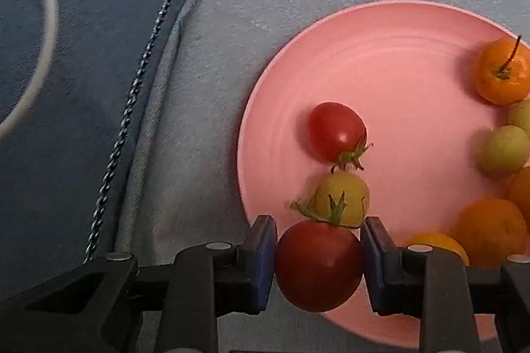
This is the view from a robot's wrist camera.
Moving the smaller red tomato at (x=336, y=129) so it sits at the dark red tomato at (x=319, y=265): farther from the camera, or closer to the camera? Closer.
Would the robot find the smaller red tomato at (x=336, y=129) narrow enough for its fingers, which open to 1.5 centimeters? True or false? False.
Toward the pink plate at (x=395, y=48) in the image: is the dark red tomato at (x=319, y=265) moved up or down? Up.
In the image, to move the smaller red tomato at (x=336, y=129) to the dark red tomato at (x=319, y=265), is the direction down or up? Down.
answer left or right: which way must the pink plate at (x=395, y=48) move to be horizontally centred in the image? Left.
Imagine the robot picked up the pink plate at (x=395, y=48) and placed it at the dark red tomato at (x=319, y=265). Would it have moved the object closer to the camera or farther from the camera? Closer.
